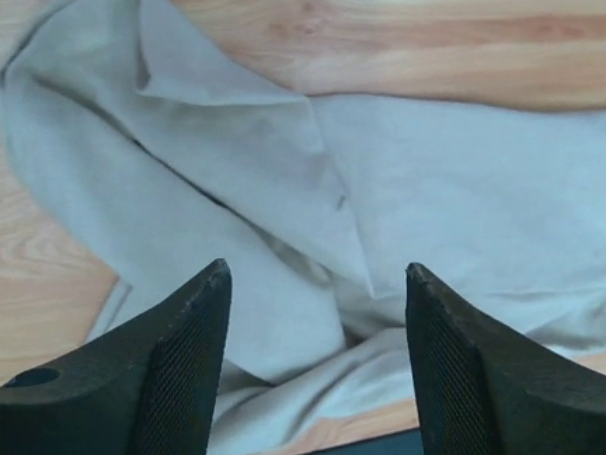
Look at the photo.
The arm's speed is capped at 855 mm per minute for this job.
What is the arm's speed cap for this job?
The arm's speed is capped at 855 mm per minute.
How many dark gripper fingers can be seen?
Two fingers
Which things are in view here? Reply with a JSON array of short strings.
["crumpled pale grey cloth", "wooden surface", "two dark gripper fingers"]
Please compare the surface at (128, 277) and the point located at (495, 212) and say which is nearer to the camera.
surface at (128, 277)
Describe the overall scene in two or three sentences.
A pale grey cloth lies crumpled and partly folded over on a light brown wooden surface. The two dark fingers of a gripper reach in from the bottom corners, with a gap between them.
checking depth order, the surface at (321, 142) or the surface at (547, 322) nearer the camera?
surface at (321, 142)
